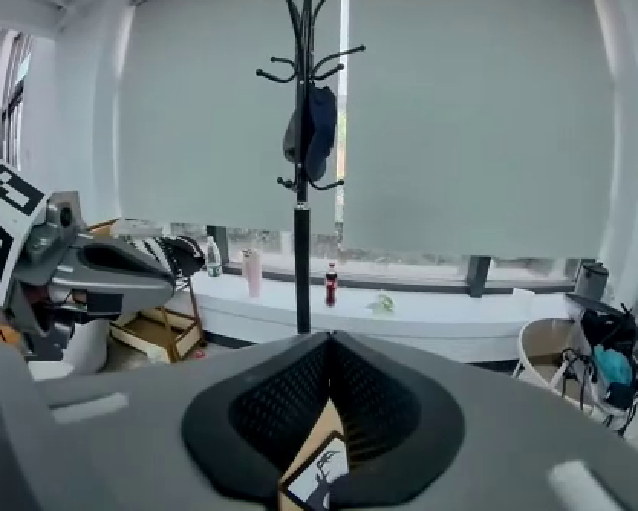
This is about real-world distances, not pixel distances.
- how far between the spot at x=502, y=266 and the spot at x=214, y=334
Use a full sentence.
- The direct distance between the spot at x=502, y=266 and the spot at x=214, y=334 works out to 1.96 m.
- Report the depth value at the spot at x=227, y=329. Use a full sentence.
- From the look of it, the spot at x=227, y=329 is 1.41 m from the camera.
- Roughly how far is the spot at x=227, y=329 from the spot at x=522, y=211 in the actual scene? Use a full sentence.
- In the real scene, the spot at x=227, y=329 and the spot at x=522, y=211 are separated by 1.85 m, point to point.
